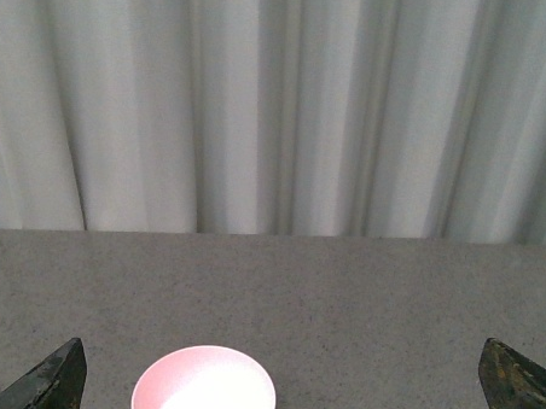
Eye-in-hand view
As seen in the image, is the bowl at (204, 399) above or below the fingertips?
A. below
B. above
A
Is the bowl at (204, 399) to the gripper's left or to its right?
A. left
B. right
A
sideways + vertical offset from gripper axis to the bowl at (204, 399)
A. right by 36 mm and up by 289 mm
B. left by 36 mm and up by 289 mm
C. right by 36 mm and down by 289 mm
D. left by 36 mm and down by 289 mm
D
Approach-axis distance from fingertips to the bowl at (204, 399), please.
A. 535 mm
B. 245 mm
B
